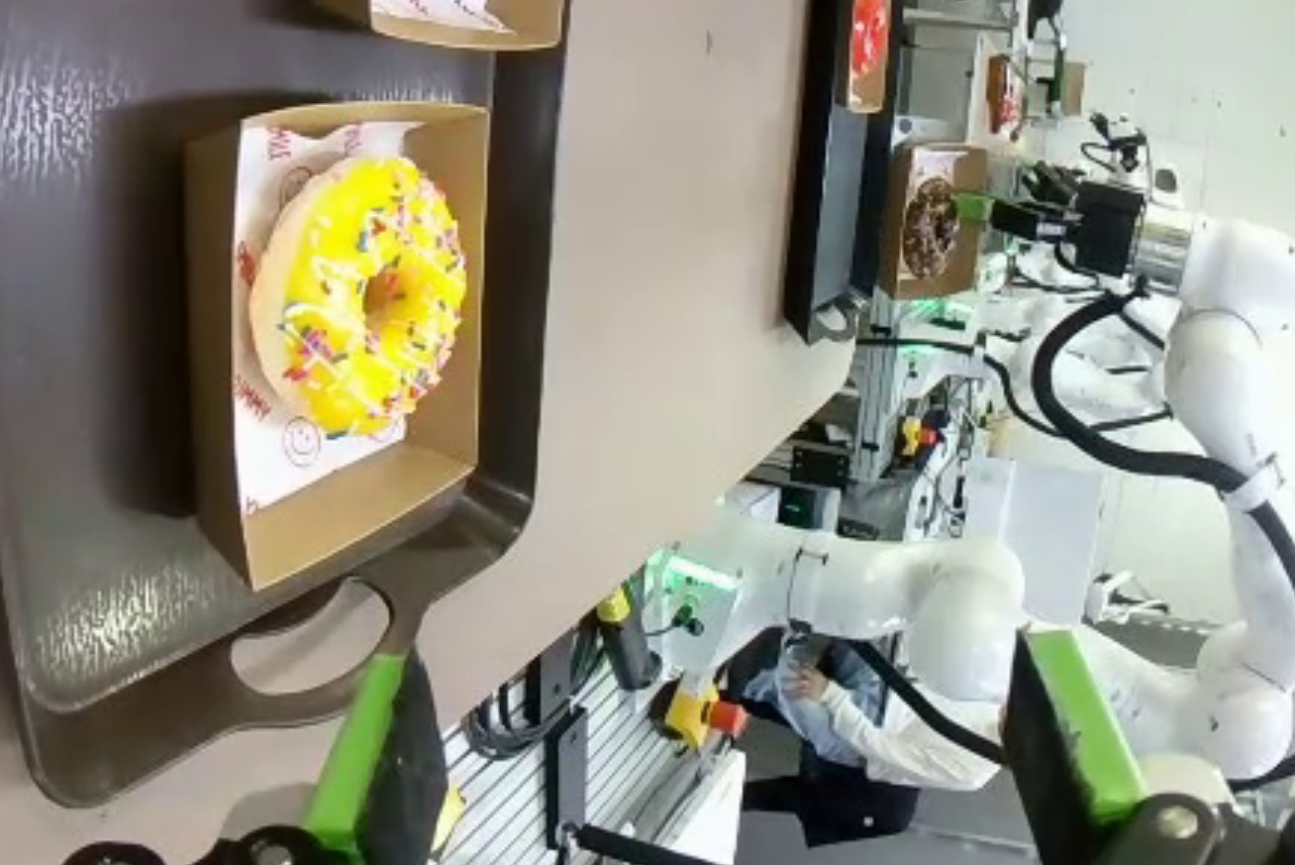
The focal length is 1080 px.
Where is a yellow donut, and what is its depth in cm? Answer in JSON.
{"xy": [360, 286], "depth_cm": 33.3}
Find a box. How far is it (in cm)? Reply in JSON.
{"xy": [280, 539], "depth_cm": 33.4}
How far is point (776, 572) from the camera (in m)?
1.159
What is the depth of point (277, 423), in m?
0.340
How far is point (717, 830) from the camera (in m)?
1.402
